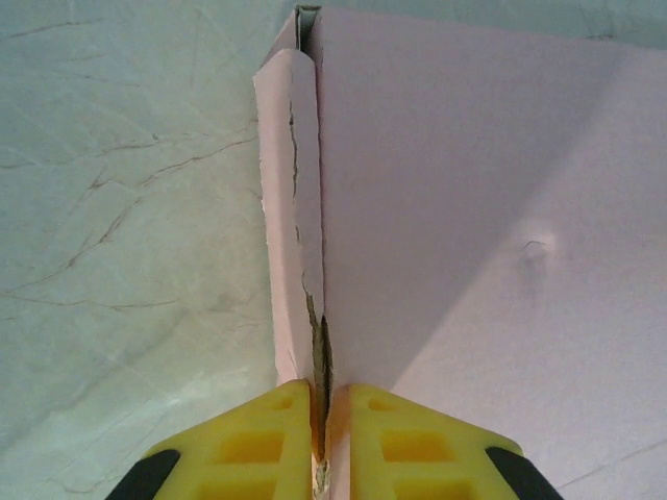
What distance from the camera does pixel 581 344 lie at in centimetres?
12.5

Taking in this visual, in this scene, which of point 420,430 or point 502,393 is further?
point 502,393

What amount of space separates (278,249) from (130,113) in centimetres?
4.6

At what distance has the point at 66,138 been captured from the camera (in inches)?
3.42

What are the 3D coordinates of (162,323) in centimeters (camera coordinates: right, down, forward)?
(-4.1, 1.8, 10.2)

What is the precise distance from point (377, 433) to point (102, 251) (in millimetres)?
72

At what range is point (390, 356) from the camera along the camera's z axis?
0.096 m

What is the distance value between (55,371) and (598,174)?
0.152m

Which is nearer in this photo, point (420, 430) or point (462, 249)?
point (420, 430)

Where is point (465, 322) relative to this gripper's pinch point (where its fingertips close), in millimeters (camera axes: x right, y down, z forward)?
(34, -17, 11)

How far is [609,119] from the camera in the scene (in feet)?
0.380

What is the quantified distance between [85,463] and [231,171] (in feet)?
0.267

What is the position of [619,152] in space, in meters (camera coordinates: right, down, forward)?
(0.086, -0.029, 0.119)

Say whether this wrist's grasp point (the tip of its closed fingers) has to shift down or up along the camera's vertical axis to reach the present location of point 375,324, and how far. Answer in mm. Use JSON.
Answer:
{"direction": "up", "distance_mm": 19}

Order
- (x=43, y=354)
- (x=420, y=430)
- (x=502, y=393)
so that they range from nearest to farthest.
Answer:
1. (x=420, y=430)
2. (x=43, y=354)
3. (x=502, y=393)

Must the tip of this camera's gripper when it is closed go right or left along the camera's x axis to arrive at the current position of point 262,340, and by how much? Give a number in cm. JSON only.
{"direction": "left", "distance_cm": 1.9}

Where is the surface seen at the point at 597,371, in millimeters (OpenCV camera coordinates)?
(87, 39, 131)

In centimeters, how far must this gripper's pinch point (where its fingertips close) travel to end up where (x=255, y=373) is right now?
3.0

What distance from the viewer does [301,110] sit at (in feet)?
0.263

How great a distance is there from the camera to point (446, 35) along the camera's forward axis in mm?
91

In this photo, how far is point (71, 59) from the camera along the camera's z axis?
0.085m

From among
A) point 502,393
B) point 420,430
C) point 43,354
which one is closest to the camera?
point 420,430

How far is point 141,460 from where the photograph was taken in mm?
61

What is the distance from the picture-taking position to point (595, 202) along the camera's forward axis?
0.118 meters

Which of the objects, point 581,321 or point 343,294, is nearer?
point 343,294

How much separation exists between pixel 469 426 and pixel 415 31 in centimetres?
8.0

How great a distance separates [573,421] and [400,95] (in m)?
0.119
